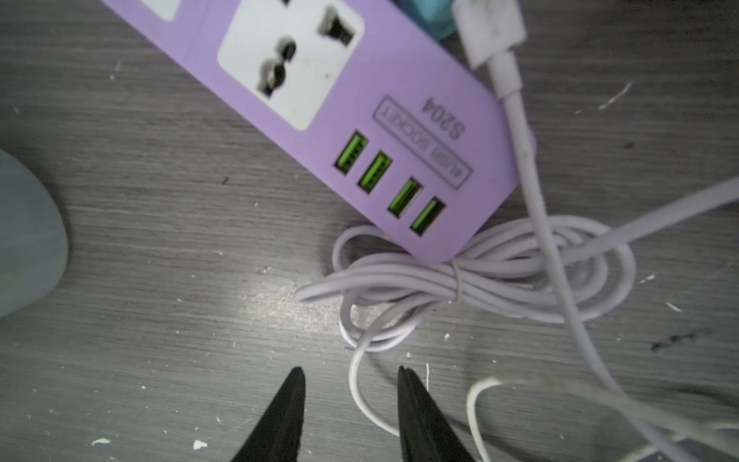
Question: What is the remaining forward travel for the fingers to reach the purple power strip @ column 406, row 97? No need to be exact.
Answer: approximately 2 centimetres

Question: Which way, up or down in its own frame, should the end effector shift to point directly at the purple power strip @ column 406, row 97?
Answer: up

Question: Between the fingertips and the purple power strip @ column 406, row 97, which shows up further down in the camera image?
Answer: the fingertips

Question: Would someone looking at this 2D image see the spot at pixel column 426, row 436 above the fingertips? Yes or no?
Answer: no

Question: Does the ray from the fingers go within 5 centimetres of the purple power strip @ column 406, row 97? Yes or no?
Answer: no

